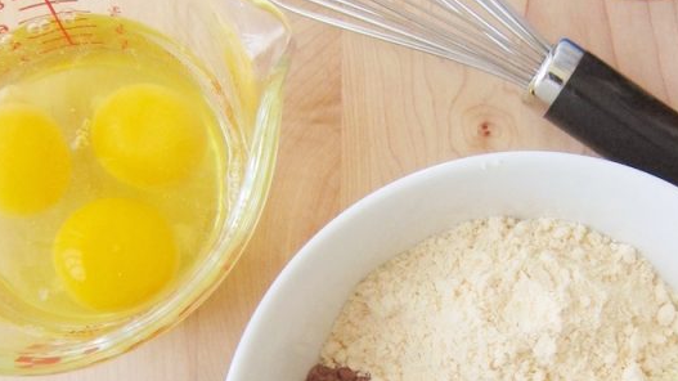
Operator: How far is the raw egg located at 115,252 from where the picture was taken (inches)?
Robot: It's 16.3 in away.
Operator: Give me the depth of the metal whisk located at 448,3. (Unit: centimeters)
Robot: 44.9 cm, roughly.
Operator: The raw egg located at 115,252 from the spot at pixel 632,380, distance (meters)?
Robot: It's about 0.159 m.
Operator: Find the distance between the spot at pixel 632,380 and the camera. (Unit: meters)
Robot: I'd estimate 0.403 m.
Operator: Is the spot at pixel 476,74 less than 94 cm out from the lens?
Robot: Yes.
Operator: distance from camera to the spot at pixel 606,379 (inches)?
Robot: 16.0 in or so.
